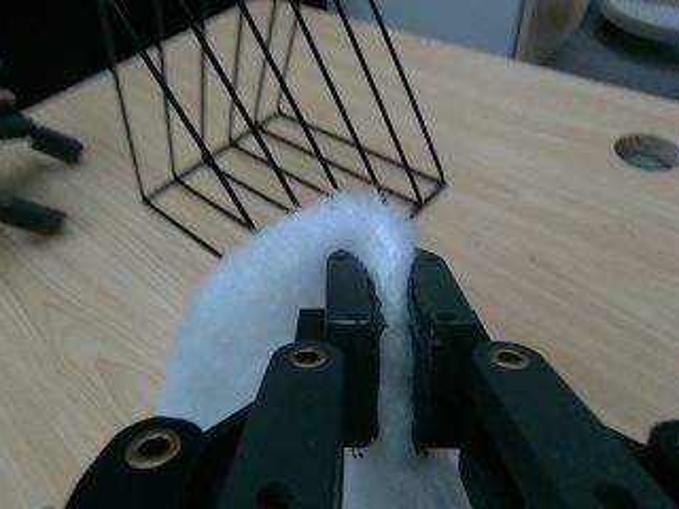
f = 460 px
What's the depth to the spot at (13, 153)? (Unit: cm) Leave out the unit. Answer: 45.7
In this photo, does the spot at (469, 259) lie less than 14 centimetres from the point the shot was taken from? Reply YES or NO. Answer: NO.
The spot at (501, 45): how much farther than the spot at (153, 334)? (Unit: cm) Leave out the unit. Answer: 112.3
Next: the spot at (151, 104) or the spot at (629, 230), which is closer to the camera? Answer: spot at (629, 230)
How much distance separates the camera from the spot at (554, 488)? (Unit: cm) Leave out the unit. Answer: 4.6
